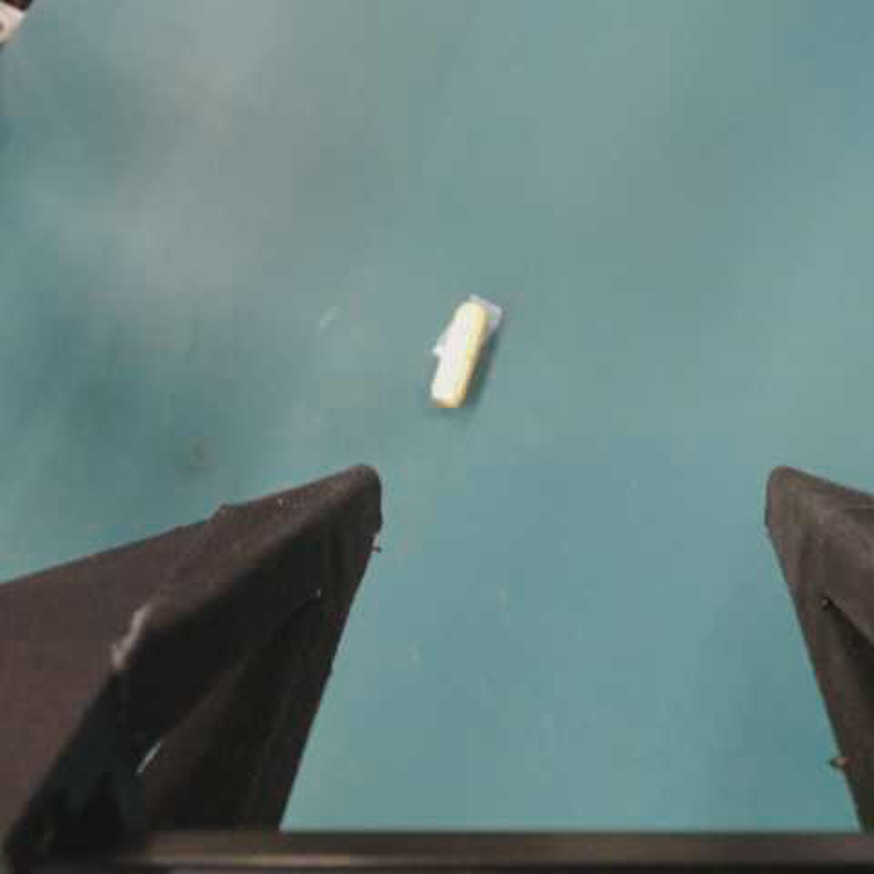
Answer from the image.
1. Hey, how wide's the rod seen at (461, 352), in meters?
0.013 meters
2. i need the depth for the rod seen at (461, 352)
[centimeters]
28.7 centimeters
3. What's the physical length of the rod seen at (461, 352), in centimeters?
2.9 centimeters
